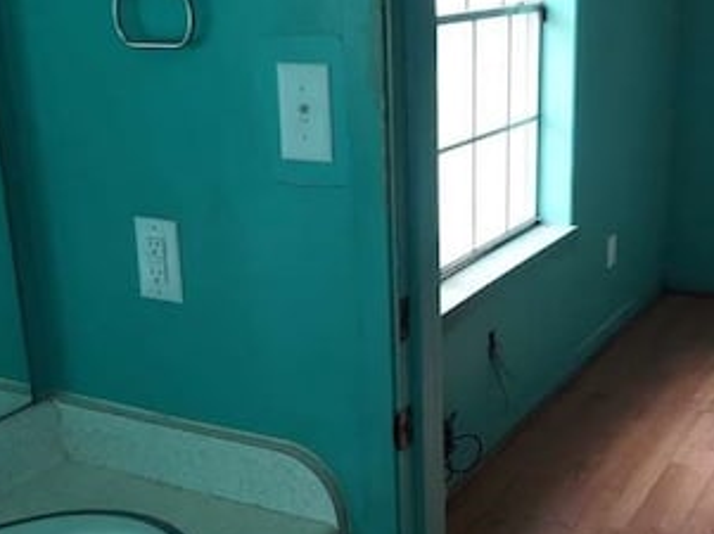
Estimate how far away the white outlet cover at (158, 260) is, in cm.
146.2
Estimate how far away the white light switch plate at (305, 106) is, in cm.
129.0
